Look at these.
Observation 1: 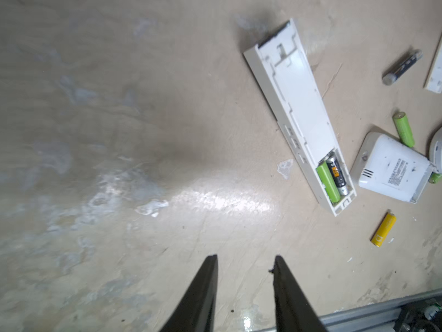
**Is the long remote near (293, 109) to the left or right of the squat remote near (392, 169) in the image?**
Left.

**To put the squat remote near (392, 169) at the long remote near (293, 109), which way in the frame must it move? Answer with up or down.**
Up.

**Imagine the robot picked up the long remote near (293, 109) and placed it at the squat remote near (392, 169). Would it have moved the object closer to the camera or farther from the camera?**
Farther.

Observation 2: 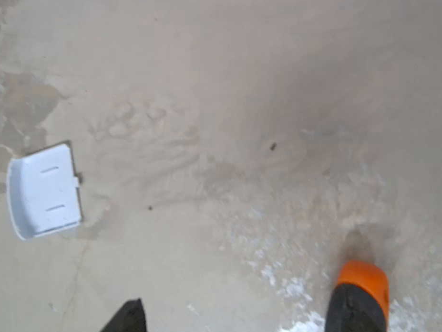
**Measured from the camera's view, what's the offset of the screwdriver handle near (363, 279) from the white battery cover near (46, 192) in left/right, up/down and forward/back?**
0.177 m to the right, 0.026 m down, 0.064 m back.

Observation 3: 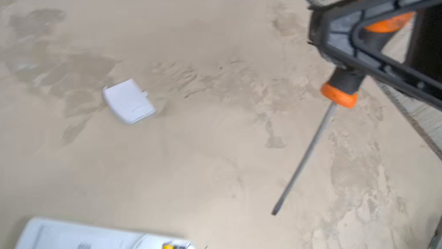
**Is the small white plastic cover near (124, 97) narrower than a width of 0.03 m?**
Nope.

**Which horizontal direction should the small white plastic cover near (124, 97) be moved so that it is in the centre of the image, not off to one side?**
Right.

